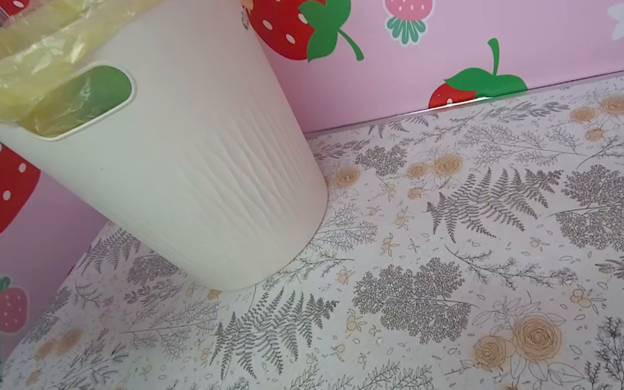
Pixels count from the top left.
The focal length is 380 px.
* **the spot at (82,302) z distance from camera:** 65 centimetres
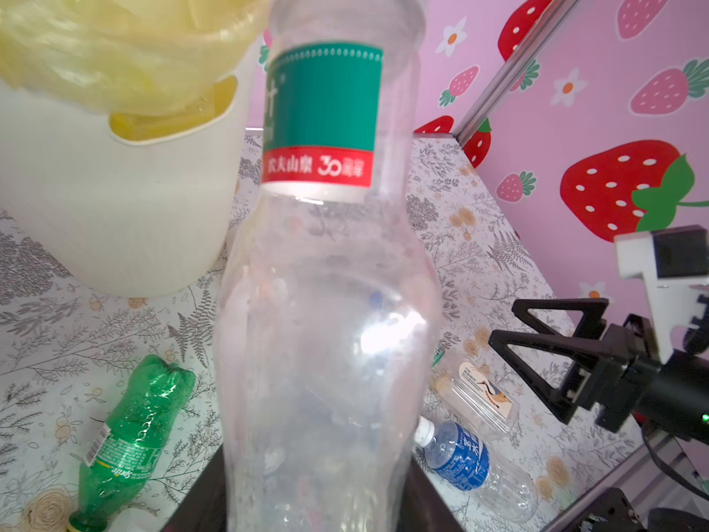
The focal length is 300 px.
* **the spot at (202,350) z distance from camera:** 35 centimetres
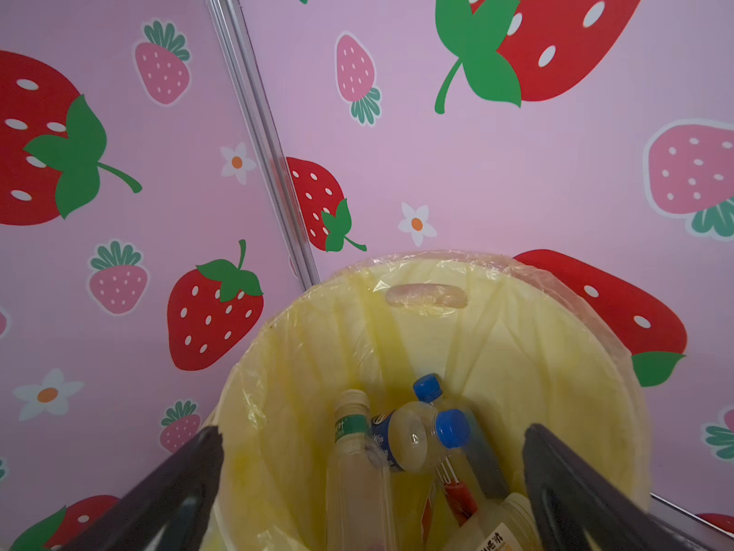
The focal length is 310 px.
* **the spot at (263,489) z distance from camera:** 20 centimetres
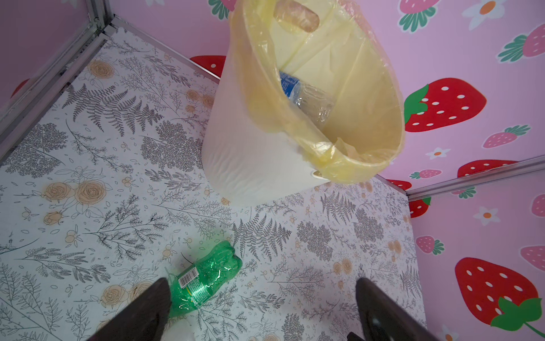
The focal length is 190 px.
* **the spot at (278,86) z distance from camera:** 17 centimetres
